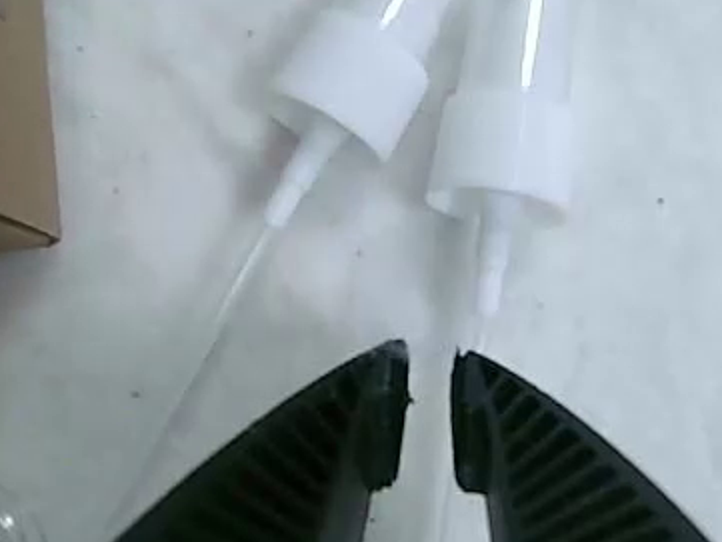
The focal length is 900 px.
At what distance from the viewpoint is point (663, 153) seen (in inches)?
6.21

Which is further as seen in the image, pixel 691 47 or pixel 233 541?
pixel 691 47

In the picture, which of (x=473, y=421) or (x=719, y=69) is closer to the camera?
(x=473, y=421)

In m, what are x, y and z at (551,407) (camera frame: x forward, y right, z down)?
(0.119, 0.026, 0.018)

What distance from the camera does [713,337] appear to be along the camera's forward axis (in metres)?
0.152

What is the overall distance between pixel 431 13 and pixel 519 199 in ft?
0.126

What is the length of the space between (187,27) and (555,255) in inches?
3.10

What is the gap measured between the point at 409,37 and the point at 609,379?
70 mm

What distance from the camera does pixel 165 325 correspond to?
16.2cm

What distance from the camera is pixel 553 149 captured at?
0.512 feet

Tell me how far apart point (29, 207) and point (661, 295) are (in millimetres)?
108

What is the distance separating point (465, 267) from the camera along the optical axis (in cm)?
15.9

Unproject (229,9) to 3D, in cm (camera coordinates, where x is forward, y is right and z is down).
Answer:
(17.0, -2.4, -4.8)

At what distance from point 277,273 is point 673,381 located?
0.236ft

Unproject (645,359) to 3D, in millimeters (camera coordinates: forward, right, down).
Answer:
(152, 49, 15)

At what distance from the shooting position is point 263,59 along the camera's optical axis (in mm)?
168

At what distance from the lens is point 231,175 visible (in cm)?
16.5

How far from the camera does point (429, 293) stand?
0.520 ft

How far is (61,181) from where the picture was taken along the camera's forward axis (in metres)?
0.169

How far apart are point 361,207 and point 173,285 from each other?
0.116ft

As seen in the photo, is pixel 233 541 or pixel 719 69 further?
pixel 719 69
